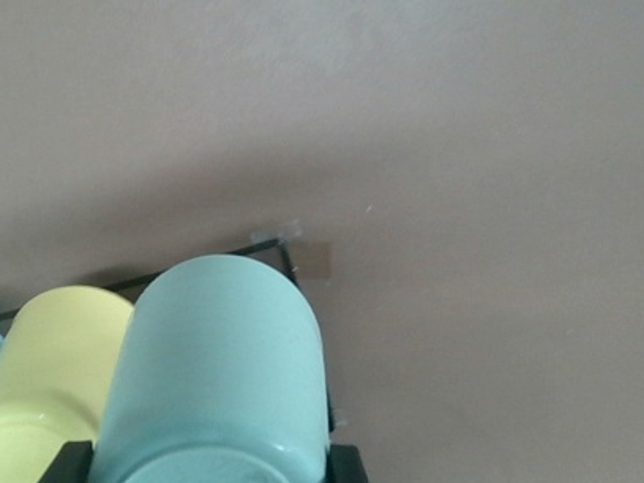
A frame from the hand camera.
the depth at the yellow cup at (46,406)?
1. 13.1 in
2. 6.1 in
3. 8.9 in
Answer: 3.
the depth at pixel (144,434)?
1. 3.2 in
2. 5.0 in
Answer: 2.
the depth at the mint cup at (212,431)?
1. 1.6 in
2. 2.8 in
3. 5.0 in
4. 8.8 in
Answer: 3.
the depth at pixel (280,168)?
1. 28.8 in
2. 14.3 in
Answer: 2.
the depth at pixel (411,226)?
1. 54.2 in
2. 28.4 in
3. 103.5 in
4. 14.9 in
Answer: 4.
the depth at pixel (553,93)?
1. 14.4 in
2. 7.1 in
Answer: 1.
